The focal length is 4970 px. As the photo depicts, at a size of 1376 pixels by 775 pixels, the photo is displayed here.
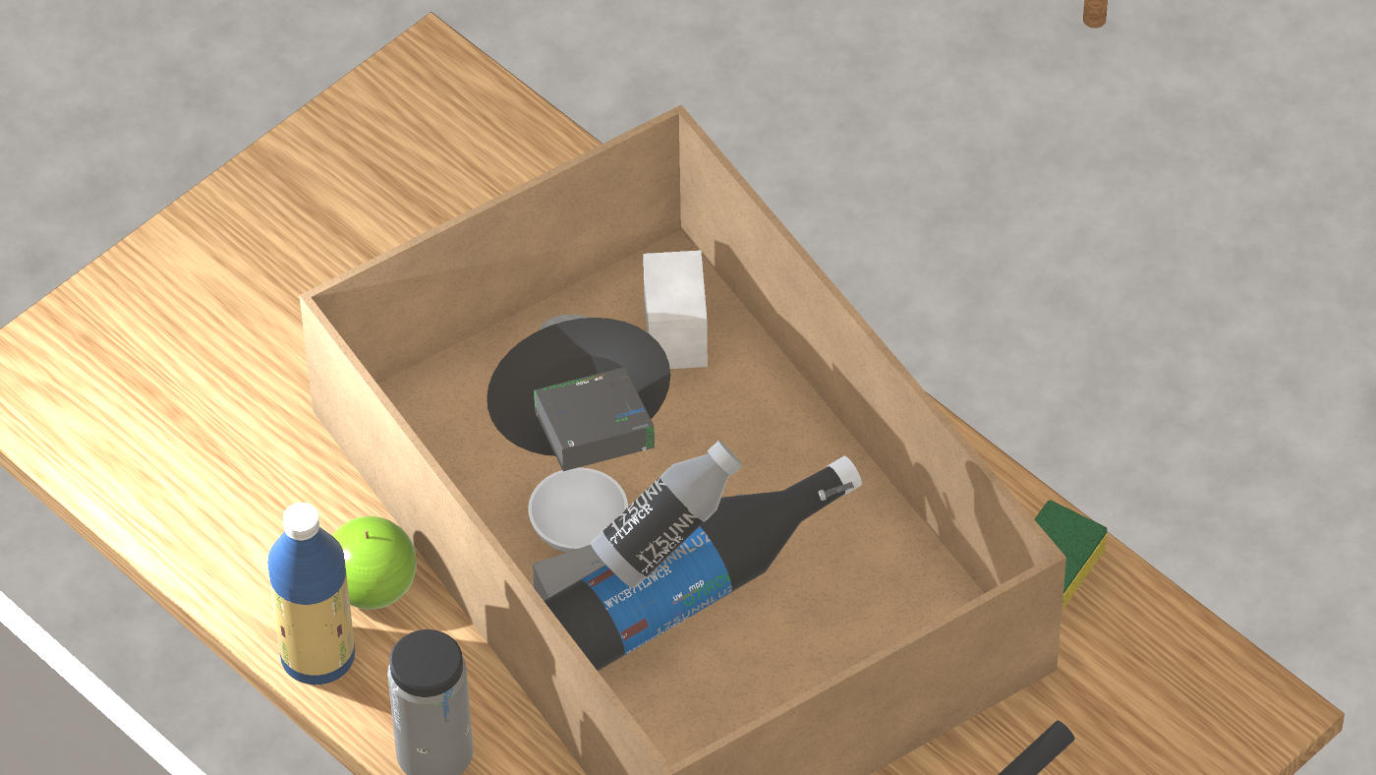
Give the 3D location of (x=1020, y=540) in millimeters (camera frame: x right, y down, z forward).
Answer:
(284, 131, 4246)

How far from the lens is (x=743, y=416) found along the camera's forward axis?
4.496 meters

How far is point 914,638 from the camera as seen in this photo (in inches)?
163.22

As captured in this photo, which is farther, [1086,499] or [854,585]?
[1086,499]

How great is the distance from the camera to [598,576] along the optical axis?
14.034 ft

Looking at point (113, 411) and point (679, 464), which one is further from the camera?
point (113, 411)

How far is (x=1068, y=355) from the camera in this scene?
5.687 meters

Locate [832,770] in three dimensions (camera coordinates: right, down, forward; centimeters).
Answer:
(12.3, 32.5, 422.3)

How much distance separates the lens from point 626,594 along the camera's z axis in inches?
167.83

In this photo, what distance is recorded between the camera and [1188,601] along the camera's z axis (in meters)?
4.372

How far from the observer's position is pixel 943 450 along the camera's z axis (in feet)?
14.133

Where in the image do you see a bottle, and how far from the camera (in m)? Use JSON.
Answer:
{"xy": [693, 568], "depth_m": 4.277}

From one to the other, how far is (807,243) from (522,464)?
1376mm

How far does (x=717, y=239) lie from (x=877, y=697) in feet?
1.848

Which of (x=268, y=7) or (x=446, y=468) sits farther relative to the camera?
(x=268, y=7)

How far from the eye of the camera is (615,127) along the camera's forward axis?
19.360ft

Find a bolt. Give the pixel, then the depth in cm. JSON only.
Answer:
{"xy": [834, 490], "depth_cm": 432.8}

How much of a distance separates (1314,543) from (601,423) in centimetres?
143.9

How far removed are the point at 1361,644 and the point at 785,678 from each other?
129.5cm
